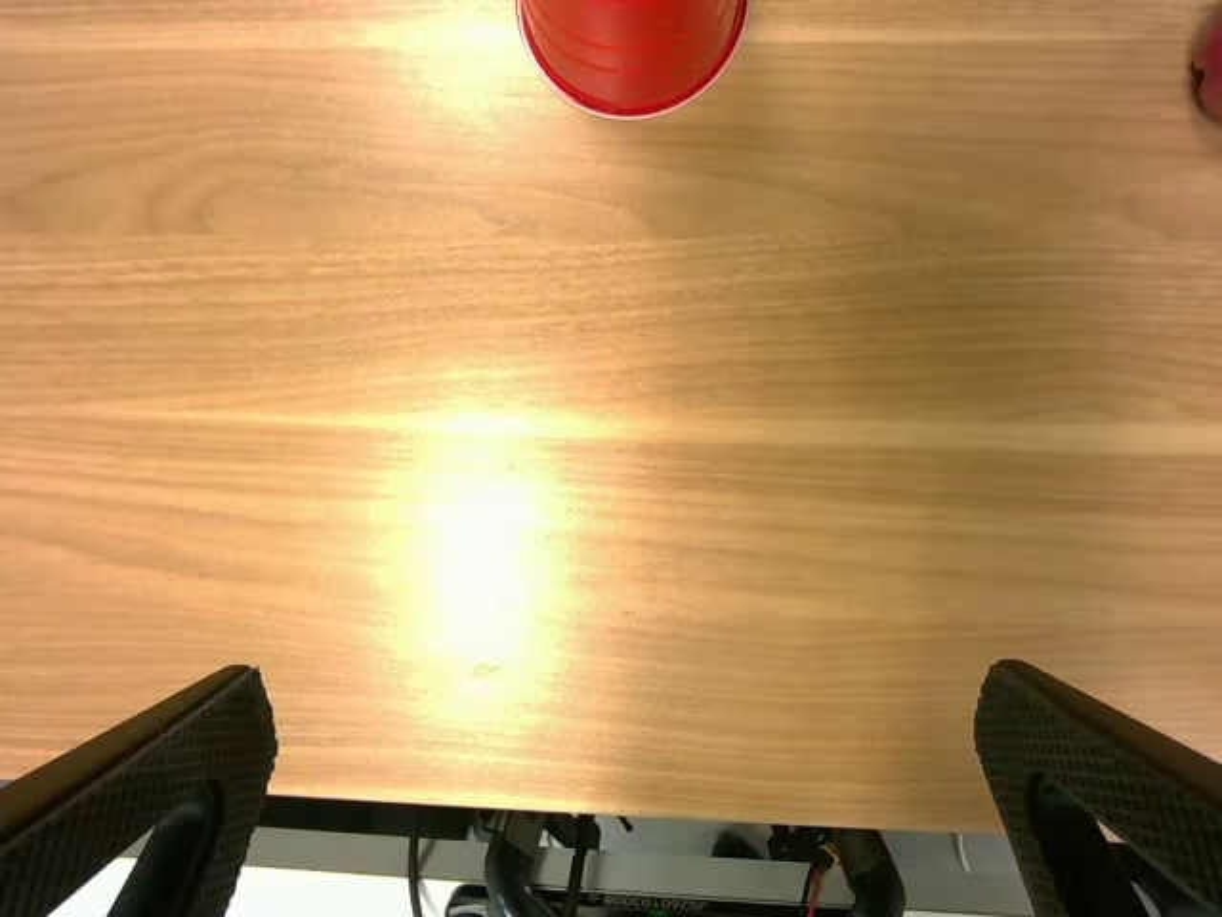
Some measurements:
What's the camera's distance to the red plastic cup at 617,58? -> It's roughly 0.275 meters from the lens.
